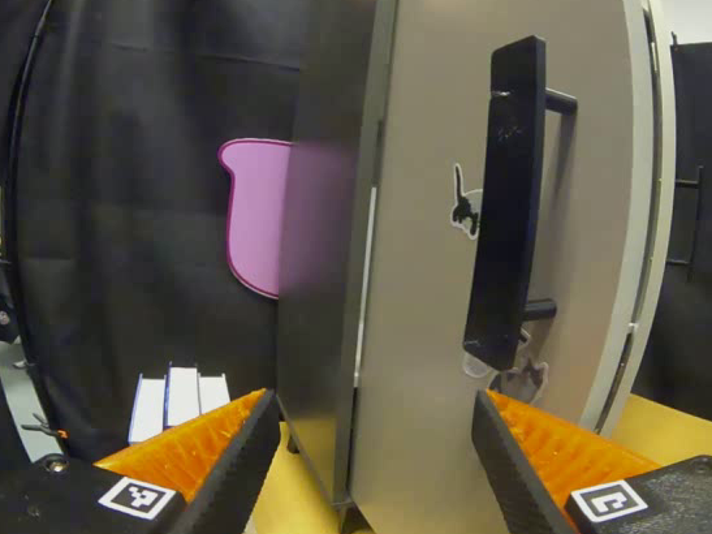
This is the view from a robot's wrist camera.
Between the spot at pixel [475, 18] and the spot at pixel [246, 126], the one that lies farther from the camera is the spot at pixel [246, 126].
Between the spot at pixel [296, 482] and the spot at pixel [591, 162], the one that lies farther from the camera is the spot at pixel [296, 482].
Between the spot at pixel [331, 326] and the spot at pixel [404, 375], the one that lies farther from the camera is the spot at pixel [331, 326].
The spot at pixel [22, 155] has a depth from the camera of 44.4 cm.
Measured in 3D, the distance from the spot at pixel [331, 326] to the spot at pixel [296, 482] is 35.1 cm.
